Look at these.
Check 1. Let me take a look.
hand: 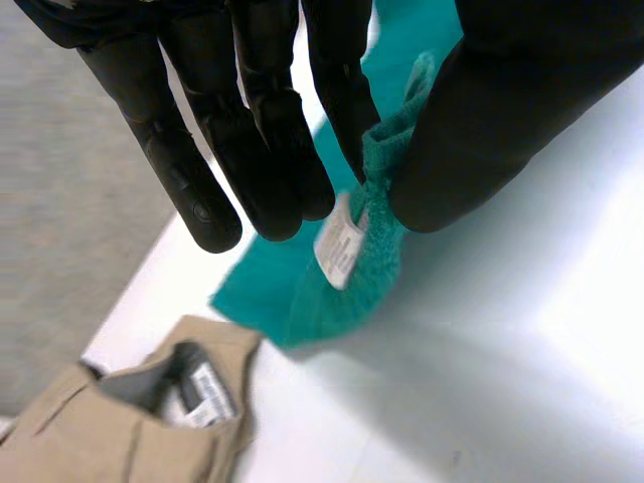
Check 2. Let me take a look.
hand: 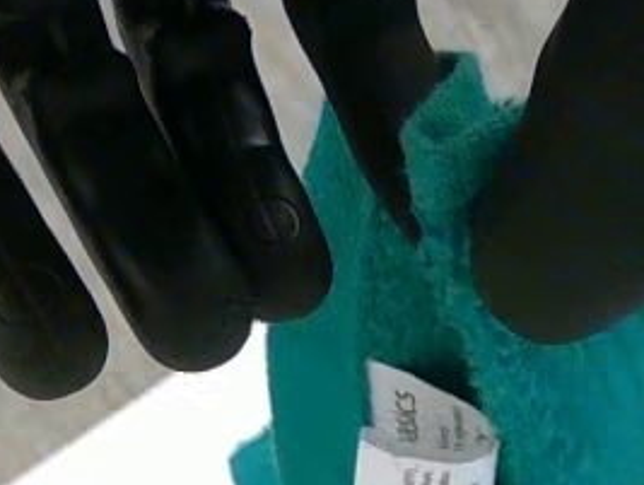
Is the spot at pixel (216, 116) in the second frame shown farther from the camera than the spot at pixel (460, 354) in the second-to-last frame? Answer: nope
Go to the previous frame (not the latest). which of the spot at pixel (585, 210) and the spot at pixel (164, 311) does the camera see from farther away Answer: spot at pixel (164, 311)
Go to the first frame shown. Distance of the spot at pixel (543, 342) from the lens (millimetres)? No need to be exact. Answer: 212
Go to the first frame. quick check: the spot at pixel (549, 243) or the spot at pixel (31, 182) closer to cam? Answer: spot at pixel (549, 243)
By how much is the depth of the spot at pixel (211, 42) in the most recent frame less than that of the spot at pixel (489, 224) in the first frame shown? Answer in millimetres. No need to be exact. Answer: 128
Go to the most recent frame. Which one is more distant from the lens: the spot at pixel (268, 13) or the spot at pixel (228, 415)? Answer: spot at pixel (268, 13)
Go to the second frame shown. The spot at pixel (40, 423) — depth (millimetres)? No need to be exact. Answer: 644
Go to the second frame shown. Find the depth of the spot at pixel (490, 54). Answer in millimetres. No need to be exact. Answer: 694
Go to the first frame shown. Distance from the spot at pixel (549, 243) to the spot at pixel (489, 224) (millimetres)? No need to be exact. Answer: 41
